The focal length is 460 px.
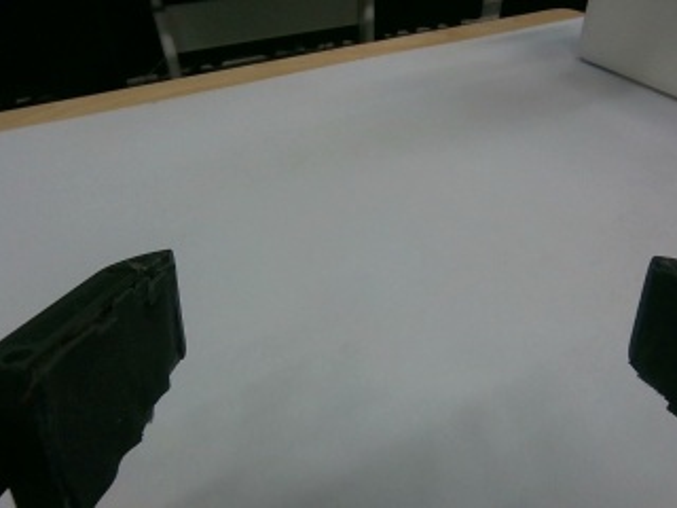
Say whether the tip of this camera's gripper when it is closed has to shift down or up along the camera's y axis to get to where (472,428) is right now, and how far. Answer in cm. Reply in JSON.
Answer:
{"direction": "down", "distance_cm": 5.7}

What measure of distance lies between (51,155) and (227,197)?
0.470 ft

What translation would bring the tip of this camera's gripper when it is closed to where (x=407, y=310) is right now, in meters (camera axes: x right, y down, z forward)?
(0.016, 0.018, 0.097)

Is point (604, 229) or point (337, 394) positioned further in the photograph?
point (604, 229)

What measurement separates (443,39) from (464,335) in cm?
45.8

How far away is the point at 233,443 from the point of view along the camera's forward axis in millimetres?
167

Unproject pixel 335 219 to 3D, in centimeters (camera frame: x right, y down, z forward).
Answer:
(-0.1, -2.0, 26.3)

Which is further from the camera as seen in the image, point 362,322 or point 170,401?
point 362,322

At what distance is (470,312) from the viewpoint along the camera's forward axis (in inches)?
8.18

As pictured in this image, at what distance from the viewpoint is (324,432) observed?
16.8cm

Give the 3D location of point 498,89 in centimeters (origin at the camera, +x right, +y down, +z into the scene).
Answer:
(14.0, -14.3, 39.2)

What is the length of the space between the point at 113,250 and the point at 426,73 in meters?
0.316

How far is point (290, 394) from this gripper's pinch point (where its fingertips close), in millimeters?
89

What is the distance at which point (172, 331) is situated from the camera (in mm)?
86

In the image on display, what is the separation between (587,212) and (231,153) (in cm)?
23.2

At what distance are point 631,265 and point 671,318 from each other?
0.575 ft

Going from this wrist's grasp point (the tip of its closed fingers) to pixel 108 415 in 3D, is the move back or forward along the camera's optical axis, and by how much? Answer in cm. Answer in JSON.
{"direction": "back", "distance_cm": 4.4}

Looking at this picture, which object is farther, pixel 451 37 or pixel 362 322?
pixel 451 37

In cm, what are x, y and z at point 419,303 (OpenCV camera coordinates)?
(3.8, 2.3, 21.3)

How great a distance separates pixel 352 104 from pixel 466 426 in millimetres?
283

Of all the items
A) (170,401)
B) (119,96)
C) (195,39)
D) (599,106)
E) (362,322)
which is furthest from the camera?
(195,39)

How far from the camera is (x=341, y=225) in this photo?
0.849ft

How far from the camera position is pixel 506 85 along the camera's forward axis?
39.9 cm

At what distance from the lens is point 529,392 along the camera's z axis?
0.578 ft

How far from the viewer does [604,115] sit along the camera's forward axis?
0.353 m

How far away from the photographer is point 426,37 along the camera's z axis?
0.552 meters

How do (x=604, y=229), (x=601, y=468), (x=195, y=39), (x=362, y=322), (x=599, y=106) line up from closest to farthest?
1. (x=601, y=468)
2. (x=362, y=322)
3. (x=604, y=229)
4. (x=599, y=106)
5. (x=195, y=39)
